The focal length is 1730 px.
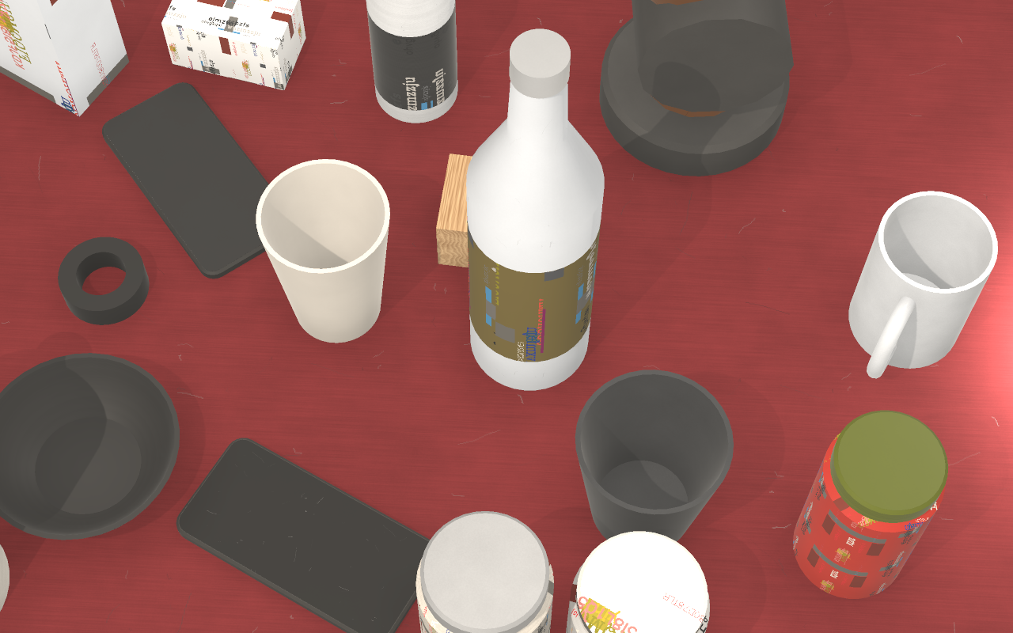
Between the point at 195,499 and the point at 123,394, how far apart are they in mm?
83

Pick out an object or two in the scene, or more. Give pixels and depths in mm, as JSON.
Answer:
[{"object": "bowl", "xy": [83, 445], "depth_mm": 1072}]

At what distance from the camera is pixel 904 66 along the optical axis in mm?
1218

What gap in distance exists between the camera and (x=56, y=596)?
40.54 inches

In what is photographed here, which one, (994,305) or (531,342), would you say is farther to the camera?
(994,305)

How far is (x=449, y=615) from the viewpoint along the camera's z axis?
2.876 feet

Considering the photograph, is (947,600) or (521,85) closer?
(521,85)

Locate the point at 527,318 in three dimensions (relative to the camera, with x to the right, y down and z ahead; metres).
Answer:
(0.012, 0.001, 1.011)

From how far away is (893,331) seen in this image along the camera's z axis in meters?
1.024

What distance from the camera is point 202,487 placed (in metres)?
1.055

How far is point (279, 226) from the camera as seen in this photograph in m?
1.063

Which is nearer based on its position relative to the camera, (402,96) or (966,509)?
(966,509)

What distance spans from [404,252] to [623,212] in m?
0.149

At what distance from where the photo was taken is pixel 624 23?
1.234 m

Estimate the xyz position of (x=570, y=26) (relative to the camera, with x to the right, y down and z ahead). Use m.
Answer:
(0.046, -0.207, 1.233)

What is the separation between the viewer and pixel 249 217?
1.146 metres

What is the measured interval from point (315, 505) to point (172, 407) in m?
0.105

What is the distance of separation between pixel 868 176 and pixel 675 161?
0.440 feet
